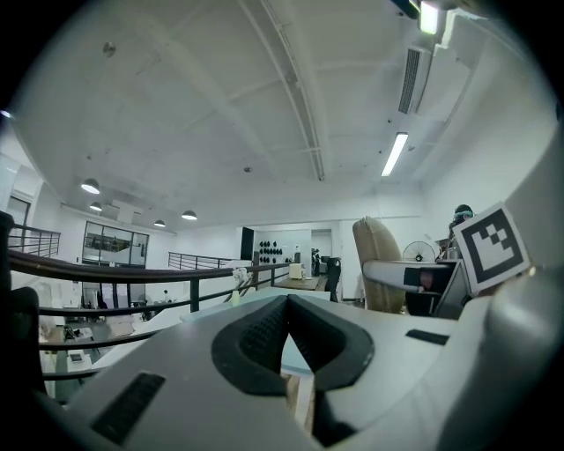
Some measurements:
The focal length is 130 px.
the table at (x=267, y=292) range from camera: 1.51 metres
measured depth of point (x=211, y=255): 5.36 metres
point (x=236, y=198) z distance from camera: 4.84 metres
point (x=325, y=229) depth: 5.88 metres
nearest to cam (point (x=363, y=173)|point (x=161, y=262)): point (x=363, y=173)
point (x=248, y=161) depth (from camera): 3.36 metres
